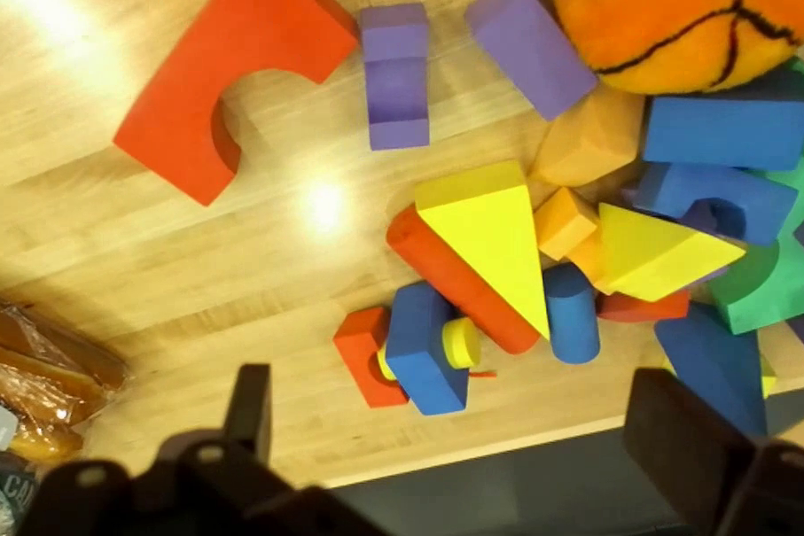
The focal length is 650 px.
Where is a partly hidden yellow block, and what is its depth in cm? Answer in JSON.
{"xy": [662, 255], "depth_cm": 39.7}
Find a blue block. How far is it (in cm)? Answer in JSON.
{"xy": [433, 384], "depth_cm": 49.4}
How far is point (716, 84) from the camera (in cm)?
32.5
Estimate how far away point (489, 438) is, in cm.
67.4
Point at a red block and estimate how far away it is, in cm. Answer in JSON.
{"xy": [627, 311], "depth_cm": 50.0}
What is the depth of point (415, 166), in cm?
46.2
